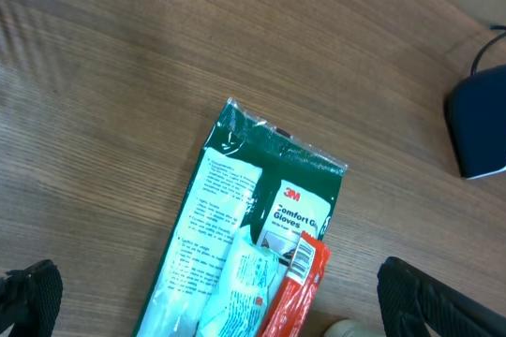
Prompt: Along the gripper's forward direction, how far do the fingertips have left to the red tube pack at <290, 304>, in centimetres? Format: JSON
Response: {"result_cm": 8.2}

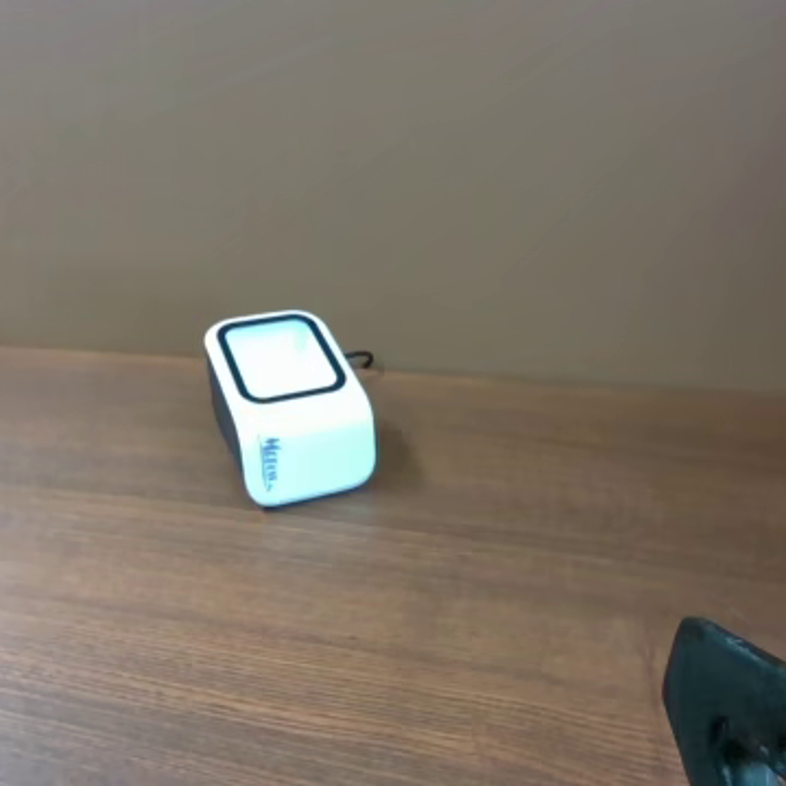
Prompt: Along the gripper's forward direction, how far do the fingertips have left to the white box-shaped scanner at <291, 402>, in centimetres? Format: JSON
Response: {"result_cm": 33.0}

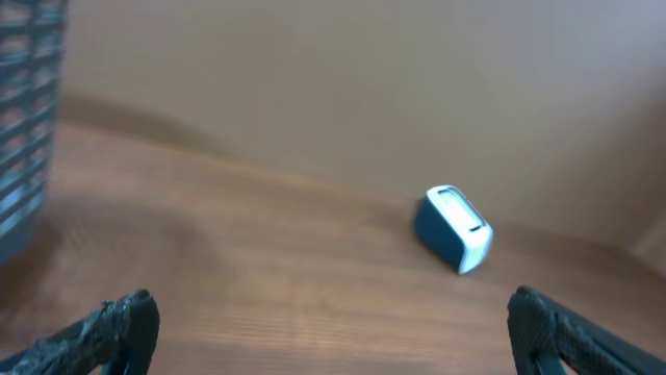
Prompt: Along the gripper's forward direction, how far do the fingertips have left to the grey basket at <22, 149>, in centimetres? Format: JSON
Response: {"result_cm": 16.6}

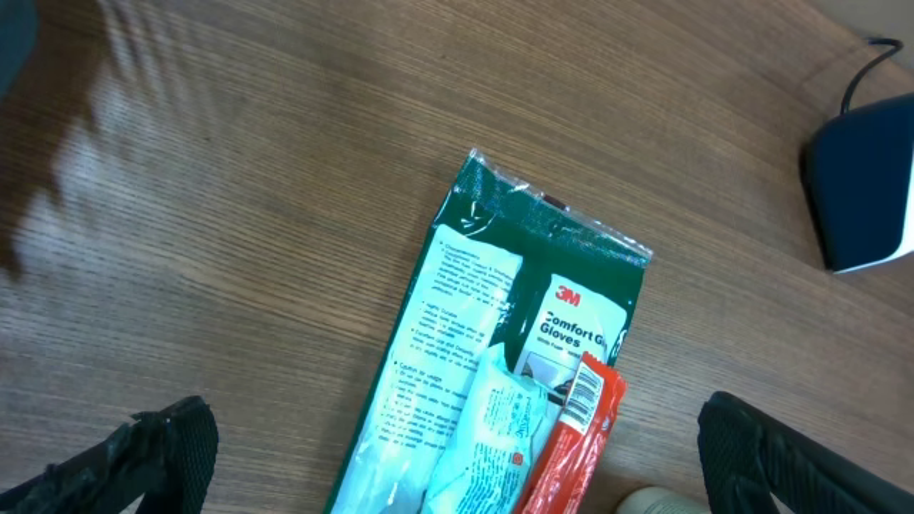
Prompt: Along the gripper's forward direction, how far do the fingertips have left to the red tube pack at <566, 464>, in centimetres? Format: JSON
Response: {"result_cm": 8.1}

